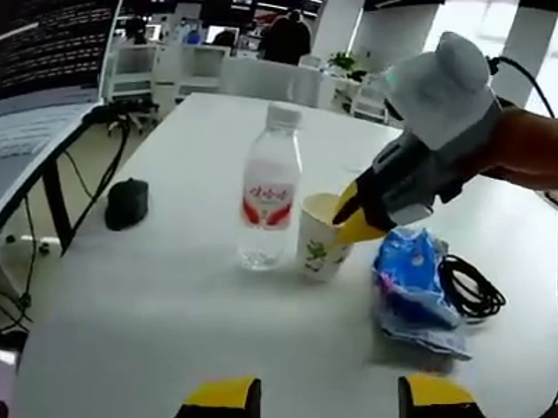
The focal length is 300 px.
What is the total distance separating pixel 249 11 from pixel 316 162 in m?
3.16

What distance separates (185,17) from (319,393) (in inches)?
149.07

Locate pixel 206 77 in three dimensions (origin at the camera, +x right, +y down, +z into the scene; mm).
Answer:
(-681, -1185, 2414)

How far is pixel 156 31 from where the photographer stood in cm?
269.8

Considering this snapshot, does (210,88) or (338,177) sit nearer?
(338,177)

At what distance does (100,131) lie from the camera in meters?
2.63

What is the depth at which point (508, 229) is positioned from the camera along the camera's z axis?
0.57 metres

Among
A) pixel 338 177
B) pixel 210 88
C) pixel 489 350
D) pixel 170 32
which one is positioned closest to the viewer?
pixel 489 350

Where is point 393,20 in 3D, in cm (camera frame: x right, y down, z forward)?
(200.0, -383.1, 463.2)

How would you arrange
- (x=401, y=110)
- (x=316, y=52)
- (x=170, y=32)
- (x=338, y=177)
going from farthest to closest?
(x=316, y=52) → (x=170, y=32) → (x=338, y=177) → (x=401, y=110)

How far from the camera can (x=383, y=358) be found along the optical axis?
9.34 inches

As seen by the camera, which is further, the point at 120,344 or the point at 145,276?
the point at 145,276

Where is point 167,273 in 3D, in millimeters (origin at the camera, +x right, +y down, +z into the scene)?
(-119, 63, 290)

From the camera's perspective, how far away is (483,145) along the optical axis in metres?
0.16

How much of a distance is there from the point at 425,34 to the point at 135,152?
16.530 ft

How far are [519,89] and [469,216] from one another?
9.604 ft

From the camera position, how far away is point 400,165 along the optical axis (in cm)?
22.7

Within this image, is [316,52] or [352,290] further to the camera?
[316,52]

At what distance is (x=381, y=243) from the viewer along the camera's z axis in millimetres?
403

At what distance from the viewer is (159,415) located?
165mm

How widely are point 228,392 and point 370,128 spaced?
3.590 feet

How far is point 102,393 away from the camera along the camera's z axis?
6.56 inches

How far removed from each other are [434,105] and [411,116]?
0.02 metres
